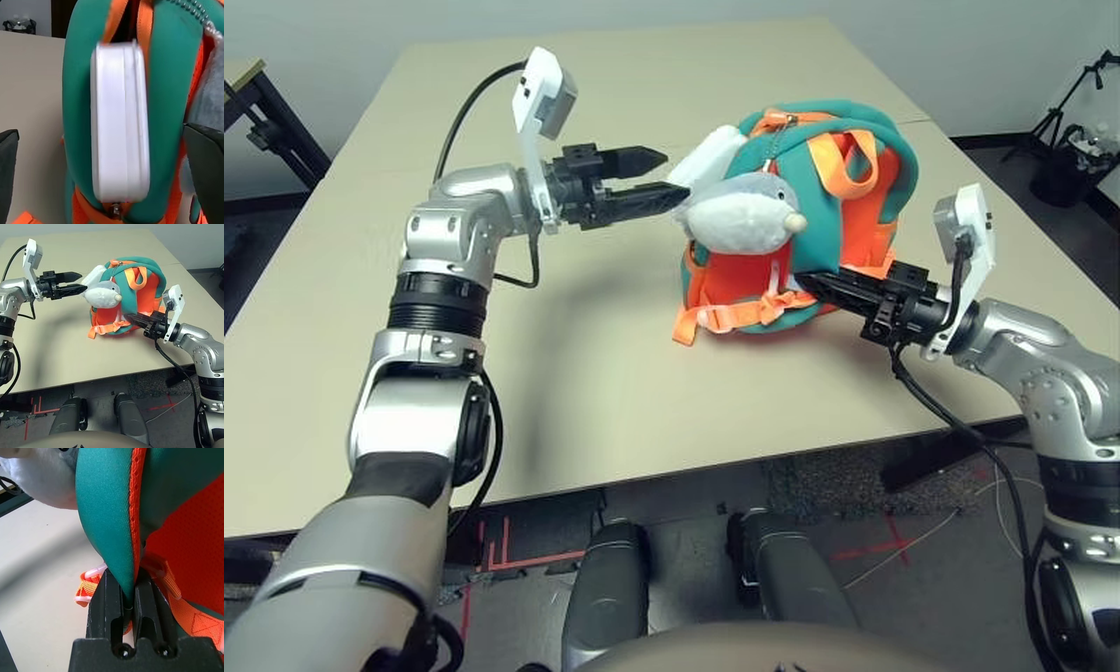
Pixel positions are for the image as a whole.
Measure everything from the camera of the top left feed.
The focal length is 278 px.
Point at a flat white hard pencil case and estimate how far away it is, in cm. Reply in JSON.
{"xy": [121, 121], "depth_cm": 14.7}
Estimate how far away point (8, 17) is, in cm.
275.4
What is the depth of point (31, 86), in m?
0.54
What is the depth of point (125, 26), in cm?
18.5
